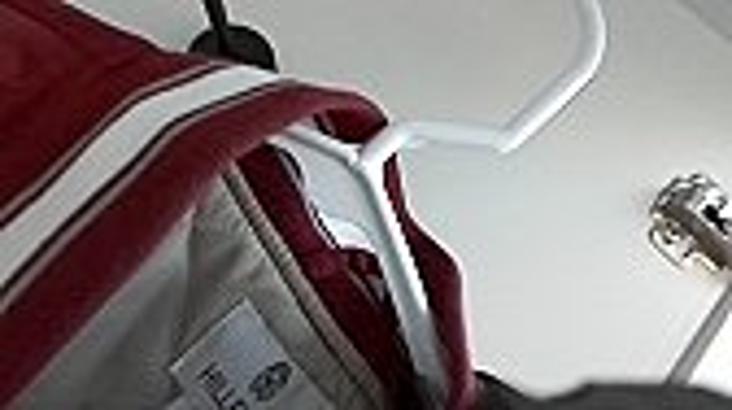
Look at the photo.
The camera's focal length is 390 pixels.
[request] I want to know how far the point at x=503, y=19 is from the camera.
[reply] 24.3 cm
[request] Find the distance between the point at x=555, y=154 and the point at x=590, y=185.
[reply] 2.8 cm
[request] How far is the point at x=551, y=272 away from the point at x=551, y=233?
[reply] 2.2 cm
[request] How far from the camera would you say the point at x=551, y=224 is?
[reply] 21.8 cm
